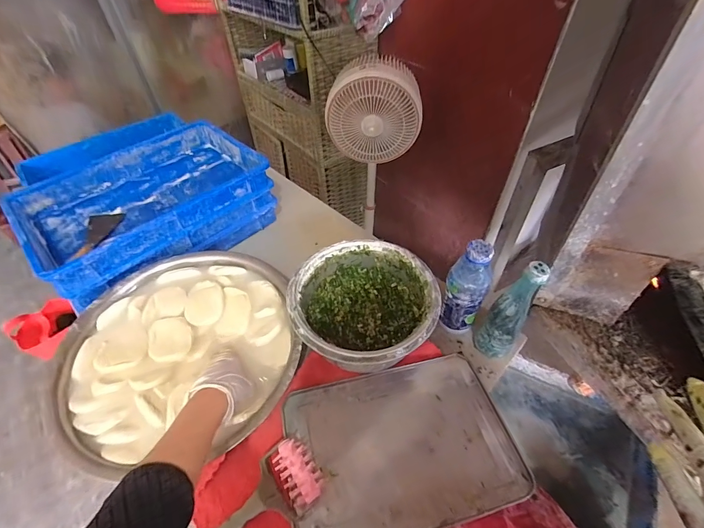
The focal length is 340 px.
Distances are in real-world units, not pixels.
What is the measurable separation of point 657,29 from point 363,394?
57.0 centimetres

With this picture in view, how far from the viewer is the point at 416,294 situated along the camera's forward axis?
65.2cm

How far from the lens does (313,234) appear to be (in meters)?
0.96

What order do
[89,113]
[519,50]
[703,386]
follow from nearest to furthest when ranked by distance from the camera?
[703,386] < [519,50] < [89,113]

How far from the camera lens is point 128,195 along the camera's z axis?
2.643 ft

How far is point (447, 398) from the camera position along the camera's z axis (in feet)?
1.89

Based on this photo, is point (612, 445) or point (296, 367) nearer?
point (296, 367)

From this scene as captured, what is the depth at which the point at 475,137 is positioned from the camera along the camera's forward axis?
1072 millimetres

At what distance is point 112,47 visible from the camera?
1.26m

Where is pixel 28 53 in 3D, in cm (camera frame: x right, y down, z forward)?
(-107.6, -70.1, 113.0)

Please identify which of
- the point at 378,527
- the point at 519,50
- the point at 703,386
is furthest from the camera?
the point at 519,50

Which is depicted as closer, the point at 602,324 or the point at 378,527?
the point at 378,527

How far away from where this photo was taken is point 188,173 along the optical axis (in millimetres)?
857

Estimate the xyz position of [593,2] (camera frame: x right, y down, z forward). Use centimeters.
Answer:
(46.6, -50.5, 65.9)

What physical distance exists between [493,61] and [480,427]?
3.096 feet

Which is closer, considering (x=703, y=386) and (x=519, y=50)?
(x=703, y=386)

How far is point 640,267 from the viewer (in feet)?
1.44

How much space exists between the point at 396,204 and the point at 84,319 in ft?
3.91

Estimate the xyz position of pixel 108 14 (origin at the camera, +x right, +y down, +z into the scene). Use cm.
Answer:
(-86.2, -88.3, 120.4)

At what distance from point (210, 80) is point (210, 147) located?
94.5 cm

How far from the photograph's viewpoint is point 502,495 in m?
0.48

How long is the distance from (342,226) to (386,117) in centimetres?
30.4

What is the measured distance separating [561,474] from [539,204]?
670mm
